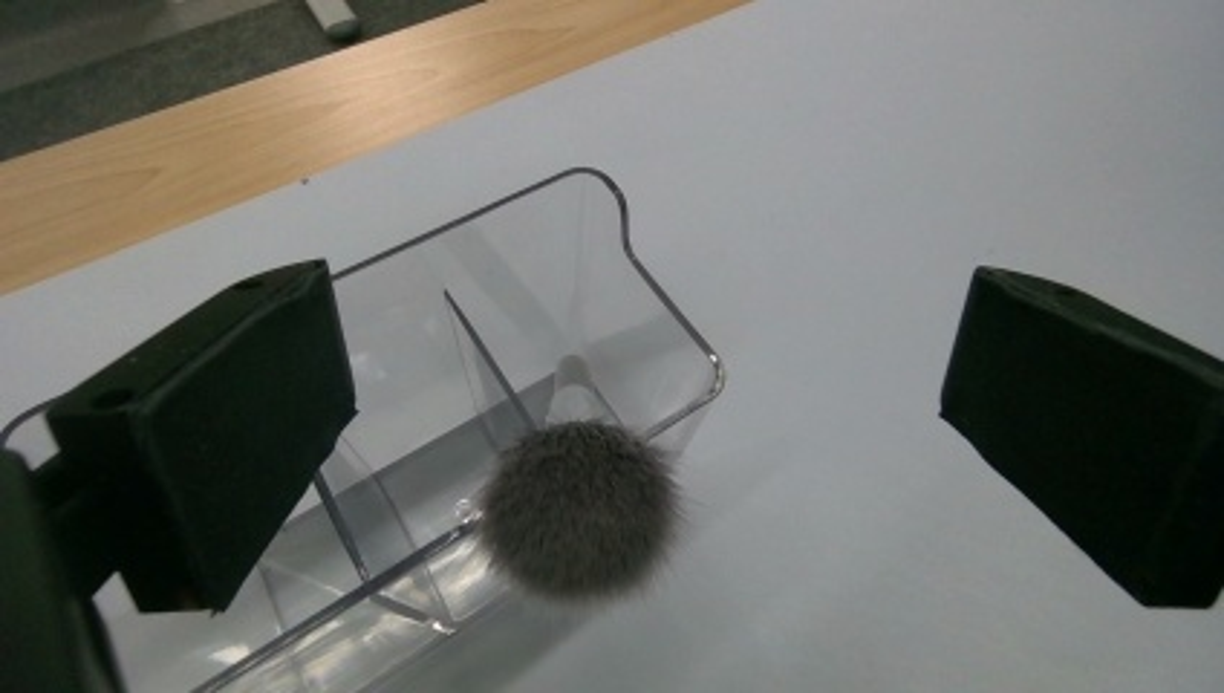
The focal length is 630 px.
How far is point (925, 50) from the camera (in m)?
0.343
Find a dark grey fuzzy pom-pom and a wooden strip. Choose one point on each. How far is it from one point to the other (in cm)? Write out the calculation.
Dark grey fuzzy pom-pom: pixel (578, 495), depth ~ 8.2 cm
Wooden strip: pixel (128, 180), depth ~ 28.6 cm
Difference in the image plane ~ 23.8 cm
Depth difference = 28.6 - 8.2 = 20.4 cm
Straight-line distance = sqrt(difference in the image plane**2 + depth difference**2) = sqrt(23.8**2 + 20.4**2) = 31.3 cm
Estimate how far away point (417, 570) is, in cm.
10.4
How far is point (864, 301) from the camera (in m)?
0.260
